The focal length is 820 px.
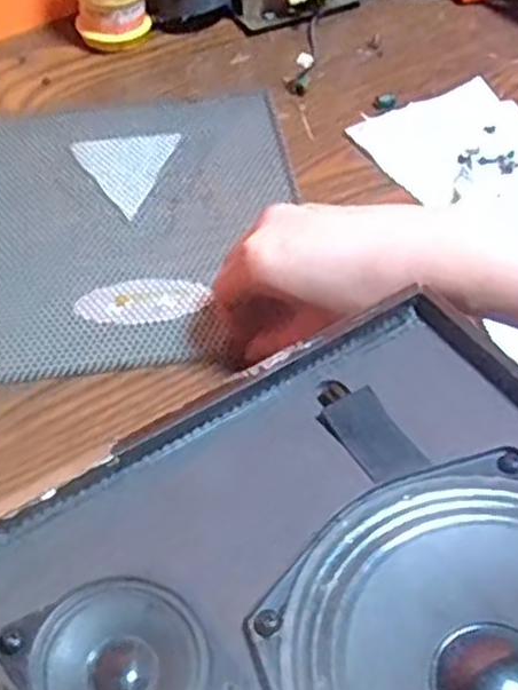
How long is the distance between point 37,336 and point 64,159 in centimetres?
14.0

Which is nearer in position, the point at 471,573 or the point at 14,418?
the point at 471,573

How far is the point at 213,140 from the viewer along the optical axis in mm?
512

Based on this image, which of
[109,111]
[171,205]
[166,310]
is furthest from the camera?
[109,111]

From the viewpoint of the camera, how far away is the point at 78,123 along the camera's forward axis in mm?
526

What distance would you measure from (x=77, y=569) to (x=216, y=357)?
0.588ft

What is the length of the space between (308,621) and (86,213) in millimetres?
305

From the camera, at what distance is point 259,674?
0.742ft

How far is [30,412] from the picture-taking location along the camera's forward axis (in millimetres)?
390

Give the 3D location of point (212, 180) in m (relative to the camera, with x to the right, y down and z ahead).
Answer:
(-0.028, -0.097, 0.493)

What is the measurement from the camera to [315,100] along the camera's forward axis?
0.547 metres

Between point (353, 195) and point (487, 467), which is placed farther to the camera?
point (353, 195)

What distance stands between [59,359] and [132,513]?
0.169 metres

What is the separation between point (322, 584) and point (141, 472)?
69mm

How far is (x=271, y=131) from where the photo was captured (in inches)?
20.47

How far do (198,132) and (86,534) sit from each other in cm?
32.6

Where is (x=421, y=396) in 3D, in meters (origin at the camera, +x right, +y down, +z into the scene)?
(0.057, 0.018, 0.292)

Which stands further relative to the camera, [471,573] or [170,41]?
[170,41]

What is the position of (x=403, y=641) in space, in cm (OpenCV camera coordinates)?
(4.3, 8.9, 24.4)

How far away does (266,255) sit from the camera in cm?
34.9

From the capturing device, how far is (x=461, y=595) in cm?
25.4

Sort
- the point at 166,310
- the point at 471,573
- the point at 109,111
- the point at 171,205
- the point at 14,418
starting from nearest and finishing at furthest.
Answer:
the point at 471,573, the point at 14,418, the point at 166,310, the point at 171,205, the point at 109,111

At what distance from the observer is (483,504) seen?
264 mm
